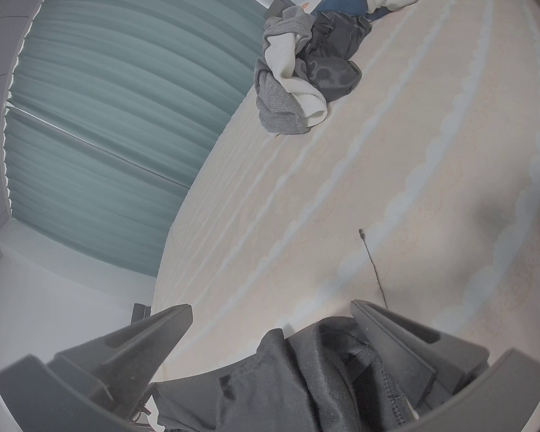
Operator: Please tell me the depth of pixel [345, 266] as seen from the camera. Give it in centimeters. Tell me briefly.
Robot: Seen from the camera, pixel [345, 266] lies at a depth of 13.1 cm.
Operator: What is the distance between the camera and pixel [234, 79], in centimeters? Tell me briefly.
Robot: Relative to the camera, pixel [234, 79] sits at a depth of 112.4 cm.
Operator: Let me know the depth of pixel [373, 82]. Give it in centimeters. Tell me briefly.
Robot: Pixel [373, 82] lies at roughly 17.0 cm from the camera.
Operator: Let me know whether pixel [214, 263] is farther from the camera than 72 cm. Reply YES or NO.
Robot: NO
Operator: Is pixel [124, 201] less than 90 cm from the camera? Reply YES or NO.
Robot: NO
